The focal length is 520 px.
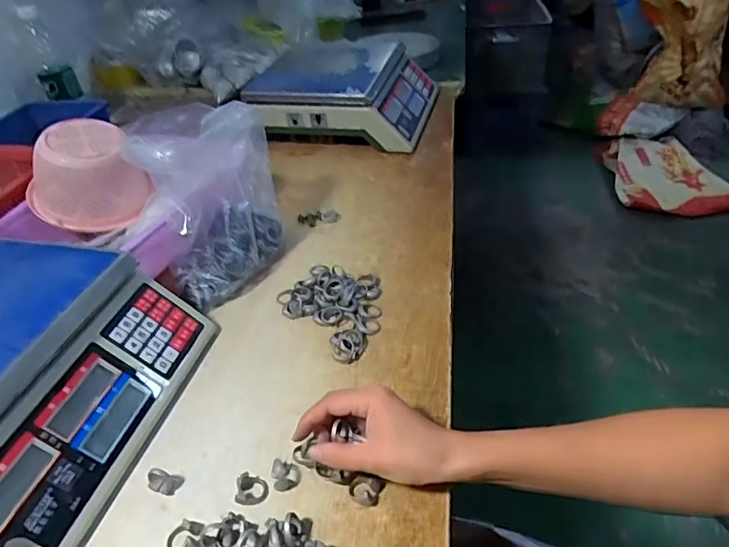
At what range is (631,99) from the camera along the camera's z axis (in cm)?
247.7

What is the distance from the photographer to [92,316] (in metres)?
0.470

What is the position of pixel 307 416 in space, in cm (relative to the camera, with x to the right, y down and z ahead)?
(-4.4, 11.1, 40.2)

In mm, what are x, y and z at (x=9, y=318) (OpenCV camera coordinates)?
(-304, 38, 446)

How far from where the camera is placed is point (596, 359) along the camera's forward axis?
59.94 inches

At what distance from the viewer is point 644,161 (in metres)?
2.198

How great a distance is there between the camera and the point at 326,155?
874 mm

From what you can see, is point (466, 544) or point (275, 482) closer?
point (275, 482)

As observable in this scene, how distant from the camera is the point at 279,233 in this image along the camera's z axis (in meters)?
0.657

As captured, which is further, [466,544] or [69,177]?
[466,544]

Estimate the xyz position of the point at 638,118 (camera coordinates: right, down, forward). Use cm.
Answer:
(121.0, -68.5, 229.5)

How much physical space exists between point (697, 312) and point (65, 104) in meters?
1.763

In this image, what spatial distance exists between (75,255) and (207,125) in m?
0.192

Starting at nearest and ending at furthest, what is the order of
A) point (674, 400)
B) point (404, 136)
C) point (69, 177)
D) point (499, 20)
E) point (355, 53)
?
point (69, 177)
point (404, 136)
point (355, 53)
point (674, 400)
point (499, 20)

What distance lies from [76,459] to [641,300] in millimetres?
1678

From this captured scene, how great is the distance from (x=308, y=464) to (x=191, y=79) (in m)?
0.940

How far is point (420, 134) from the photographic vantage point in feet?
2.943

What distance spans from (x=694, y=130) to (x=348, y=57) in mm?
1928

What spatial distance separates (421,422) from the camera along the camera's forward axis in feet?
1.266

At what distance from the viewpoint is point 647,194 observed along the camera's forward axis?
2.049 m

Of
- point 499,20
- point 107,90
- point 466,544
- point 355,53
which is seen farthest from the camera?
point 499,20

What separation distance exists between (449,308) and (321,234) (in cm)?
21.7

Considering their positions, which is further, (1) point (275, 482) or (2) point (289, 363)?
(2) point (289, 363)
